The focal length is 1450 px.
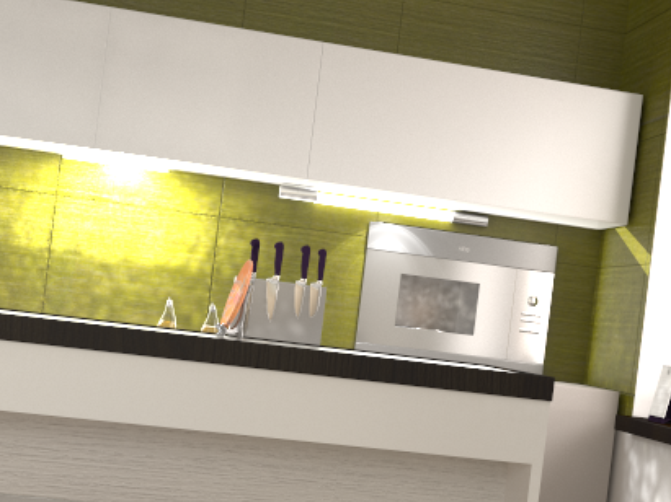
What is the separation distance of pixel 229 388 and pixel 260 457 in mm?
274

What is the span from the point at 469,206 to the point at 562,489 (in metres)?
0.98

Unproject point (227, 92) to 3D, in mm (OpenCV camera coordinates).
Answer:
(-325, -486, 4557)

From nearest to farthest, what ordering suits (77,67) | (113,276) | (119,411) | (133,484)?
(119,411)
(133,484)
(77,67)
(113,276)

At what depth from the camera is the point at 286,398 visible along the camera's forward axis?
3061mm

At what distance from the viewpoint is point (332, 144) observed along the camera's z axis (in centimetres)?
459

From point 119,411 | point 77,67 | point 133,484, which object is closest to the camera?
point 119,411

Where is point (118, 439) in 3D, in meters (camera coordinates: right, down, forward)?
(-0.47, 0.41, 3.22)

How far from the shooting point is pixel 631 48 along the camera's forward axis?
498cm

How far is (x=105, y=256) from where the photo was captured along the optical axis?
4826 mm

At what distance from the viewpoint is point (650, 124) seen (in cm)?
465

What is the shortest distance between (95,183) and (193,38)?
619 millimetres

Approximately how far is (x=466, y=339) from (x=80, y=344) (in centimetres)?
216

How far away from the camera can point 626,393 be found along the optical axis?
4540mm

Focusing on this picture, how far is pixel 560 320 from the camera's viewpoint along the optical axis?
5.00 metres

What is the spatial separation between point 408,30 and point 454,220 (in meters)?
0.66

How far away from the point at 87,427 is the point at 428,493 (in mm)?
773

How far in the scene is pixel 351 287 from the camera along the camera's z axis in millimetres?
4916

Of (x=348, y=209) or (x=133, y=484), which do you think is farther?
(x=348, y=209)

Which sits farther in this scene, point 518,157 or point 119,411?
point 518,157

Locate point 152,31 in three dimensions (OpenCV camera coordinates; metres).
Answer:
(-0.55, -0.66, 4.54)

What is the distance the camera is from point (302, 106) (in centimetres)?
458

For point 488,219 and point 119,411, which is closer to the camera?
point 119,411
